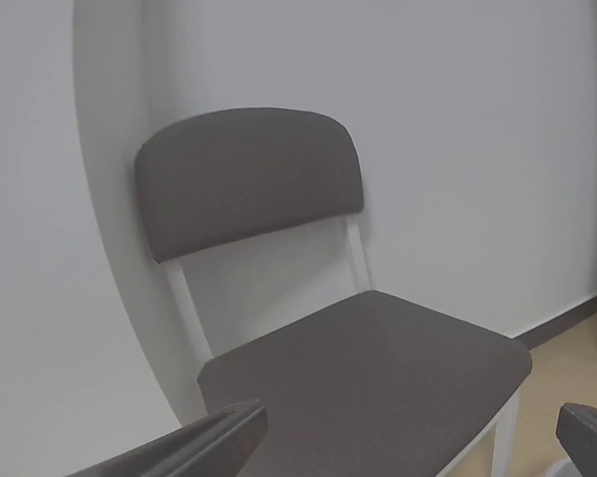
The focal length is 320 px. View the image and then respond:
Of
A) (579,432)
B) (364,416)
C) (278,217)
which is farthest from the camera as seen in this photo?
(278,217)

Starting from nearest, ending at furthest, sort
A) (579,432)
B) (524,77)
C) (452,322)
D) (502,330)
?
(579,432)
(452,322)
(524,77)
(502,330)

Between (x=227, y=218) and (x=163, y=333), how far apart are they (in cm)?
19.5

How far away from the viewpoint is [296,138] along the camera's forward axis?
0.554 metres

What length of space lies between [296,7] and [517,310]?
3.294 ft

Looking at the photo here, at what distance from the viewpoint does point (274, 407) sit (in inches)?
15.00

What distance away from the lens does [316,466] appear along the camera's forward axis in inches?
11.01

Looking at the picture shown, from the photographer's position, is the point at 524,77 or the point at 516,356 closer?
the point at 516,356

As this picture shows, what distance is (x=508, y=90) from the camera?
65.8 cm

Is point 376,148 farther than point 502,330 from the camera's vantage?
No

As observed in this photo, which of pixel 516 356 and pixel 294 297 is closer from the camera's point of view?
pixel 516 356

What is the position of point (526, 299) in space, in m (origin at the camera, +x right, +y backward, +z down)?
(0.695, -0.817, 0.193)

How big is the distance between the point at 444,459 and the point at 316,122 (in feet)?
1.795

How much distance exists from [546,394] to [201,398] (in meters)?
0.887

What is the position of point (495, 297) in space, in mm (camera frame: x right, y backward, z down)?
(557, -795, 175)

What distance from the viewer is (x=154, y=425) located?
418mm

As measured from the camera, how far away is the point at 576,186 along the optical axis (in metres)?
0.753

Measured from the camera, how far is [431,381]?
345mm

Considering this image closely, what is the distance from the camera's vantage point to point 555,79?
66.2 centimetres

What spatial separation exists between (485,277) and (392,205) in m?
0.362

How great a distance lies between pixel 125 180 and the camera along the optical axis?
454 mm

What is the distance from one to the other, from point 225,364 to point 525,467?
691 mm

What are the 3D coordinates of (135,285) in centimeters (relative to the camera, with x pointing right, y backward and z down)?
(-21.8, -42.8, 5.9)
